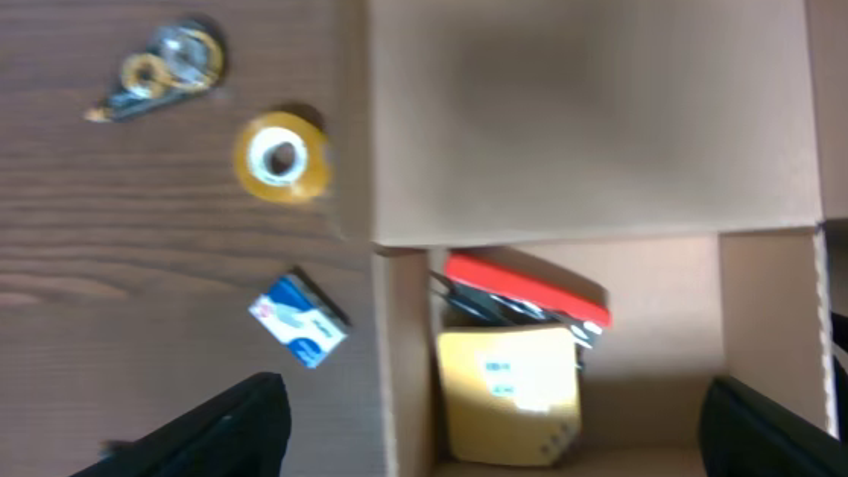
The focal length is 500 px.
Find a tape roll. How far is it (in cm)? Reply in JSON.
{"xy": [284, 183], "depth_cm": 30.1}
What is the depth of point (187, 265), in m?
0.32
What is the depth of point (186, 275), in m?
0.32
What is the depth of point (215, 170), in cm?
32.2
